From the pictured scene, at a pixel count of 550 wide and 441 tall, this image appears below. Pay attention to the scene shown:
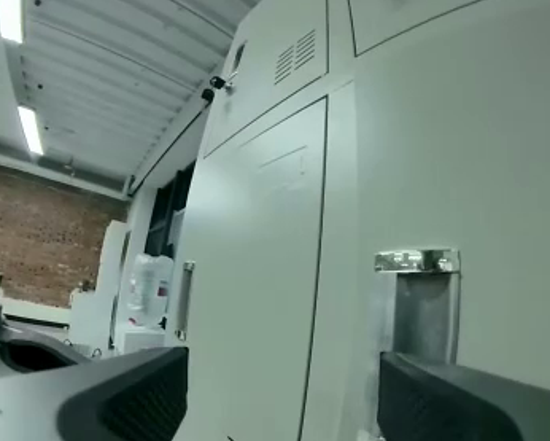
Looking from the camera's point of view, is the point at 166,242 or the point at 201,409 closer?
the point at 201,409

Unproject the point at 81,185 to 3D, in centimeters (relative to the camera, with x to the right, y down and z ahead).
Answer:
(-340.2, -65.6, 358.2)

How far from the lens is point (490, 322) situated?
0.253ft

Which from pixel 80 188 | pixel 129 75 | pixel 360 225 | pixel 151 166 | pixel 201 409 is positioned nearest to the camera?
pixel 360 225

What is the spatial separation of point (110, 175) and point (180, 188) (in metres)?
2.092

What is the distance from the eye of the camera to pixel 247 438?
0.157 meters

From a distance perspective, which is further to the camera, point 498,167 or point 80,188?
point 80,188

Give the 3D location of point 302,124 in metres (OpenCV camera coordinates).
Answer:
(0.025, -0.088, 0.214)

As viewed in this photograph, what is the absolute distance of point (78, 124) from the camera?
2.547m

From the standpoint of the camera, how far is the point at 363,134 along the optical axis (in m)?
0.160

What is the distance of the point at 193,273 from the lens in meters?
0.307

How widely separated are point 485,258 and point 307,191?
12.7cm

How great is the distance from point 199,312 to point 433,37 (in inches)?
13.56

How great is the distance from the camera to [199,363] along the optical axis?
0.240 meters

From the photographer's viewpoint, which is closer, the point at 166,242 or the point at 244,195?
the point at 244,195

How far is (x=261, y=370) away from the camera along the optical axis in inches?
6.66

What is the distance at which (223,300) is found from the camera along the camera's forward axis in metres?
0.235

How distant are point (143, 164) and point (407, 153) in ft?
13.639

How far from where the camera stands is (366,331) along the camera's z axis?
0.393 feet

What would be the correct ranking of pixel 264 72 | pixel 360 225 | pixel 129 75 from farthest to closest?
pixel 129 75 > pixel 264 72 > pixel 360 225

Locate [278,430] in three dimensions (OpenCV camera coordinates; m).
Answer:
(0.002, 0.152, 0.139)

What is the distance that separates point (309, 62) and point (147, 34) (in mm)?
2035

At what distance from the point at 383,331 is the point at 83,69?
2.872m
